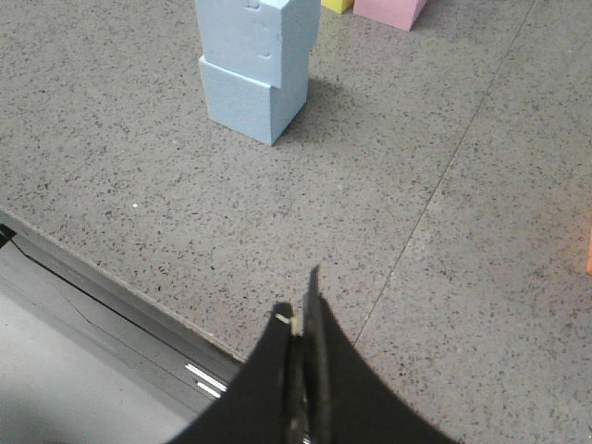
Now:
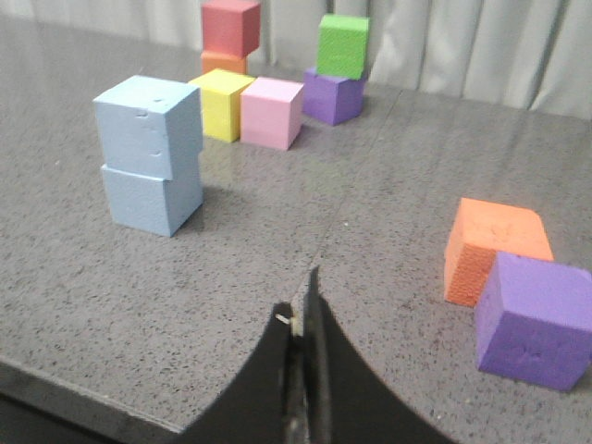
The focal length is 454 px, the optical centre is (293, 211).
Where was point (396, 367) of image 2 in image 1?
[518, 351]
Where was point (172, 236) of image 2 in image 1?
[273, 145]
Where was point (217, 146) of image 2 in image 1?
[325, 18]
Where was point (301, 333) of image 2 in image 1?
on the gripper
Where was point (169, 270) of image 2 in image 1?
[271, 190]
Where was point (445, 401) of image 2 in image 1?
[568, 402]
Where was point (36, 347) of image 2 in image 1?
[140, 266]
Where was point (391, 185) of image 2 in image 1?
[538, 96]
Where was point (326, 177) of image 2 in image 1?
[456, 76]
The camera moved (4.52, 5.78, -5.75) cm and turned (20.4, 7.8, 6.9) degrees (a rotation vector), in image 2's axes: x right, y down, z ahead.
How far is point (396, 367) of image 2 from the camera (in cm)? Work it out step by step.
Same point in image 1: (518, 351)
Lens distortion: small
With the camera's turn undone = (518, 351) rotated by (-20.4, -7.8, -6.9) degrees = (505, 511)
Shift in y = 511 - 367 = 144 px
Pixels from centre = 511 - 211 = 300 px
Depth = (focal length * move down - pixels from centre * move ahead) / shift = (454 * 5.78 - 300 * (-5.75)) / 144 = (2624.12 - (-1725)) / 144 = 4349.12 / 144 = 30.2 cm
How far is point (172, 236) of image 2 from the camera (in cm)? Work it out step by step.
Same point in image 1: (273, 145)
Lens distortion: small
With the camera's turn undone = (273, 145) rotated by (-20.4, -7.8, -6.9) degrees = (211, 316)
Shift in y = 316 - 236 = 80 px
Pixels from centre = 316 - 211 = 105 px
Depth = (focal length * move down - pixels from centre * move ahead) / shift = (454 * 5.78 - 105 * (-5.75)) / 80 = (2624.12 - (-603.75)) / 80 = 3227.87 / 80 = 40.3 cm
